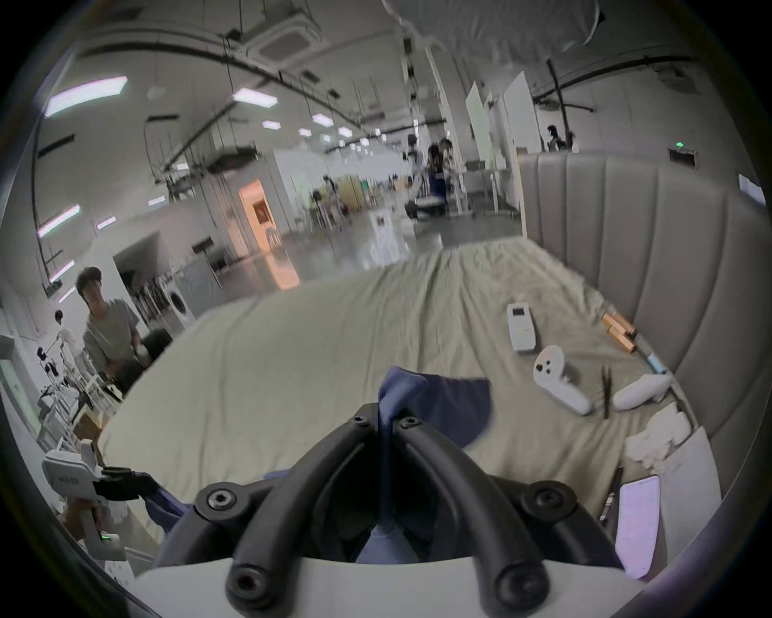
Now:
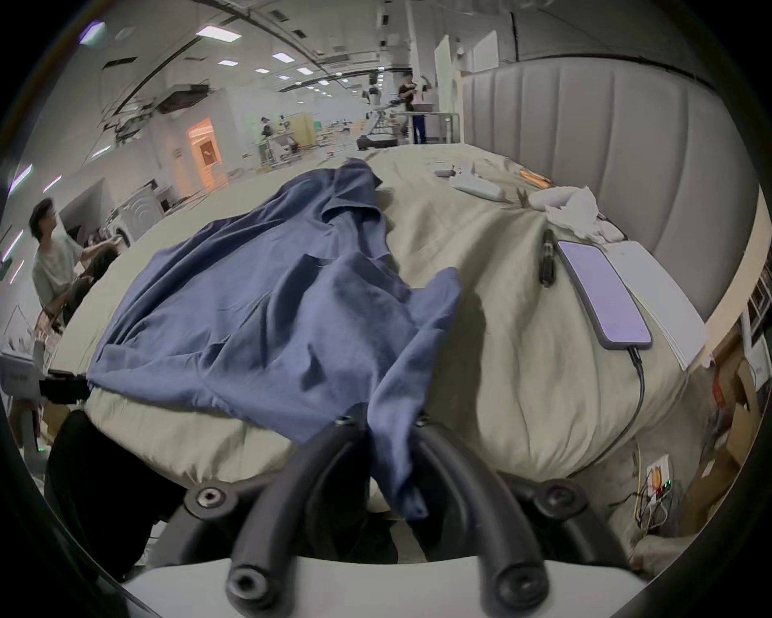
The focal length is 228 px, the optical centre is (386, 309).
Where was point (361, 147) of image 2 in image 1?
[409, 213]
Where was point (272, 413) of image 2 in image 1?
out of view
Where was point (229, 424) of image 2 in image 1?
out of view
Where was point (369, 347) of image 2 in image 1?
out of view
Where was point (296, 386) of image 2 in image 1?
out of view
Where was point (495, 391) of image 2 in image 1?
out of view
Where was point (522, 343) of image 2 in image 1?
out of view
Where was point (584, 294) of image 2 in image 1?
out of view
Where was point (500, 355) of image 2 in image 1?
out of view
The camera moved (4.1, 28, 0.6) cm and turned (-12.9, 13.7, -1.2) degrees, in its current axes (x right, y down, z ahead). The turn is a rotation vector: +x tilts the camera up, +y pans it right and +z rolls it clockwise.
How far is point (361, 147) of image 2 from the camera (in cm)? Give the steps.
Match in image 1: (409, 213)
Lens distortion: too large to triangulate
Estimated depth ≈ 326.2 cm
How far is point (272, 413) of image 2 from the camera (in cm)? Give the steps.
Match in image 1: out of view, so can't triangulate
Estimated depth ≈ 11.3 cm
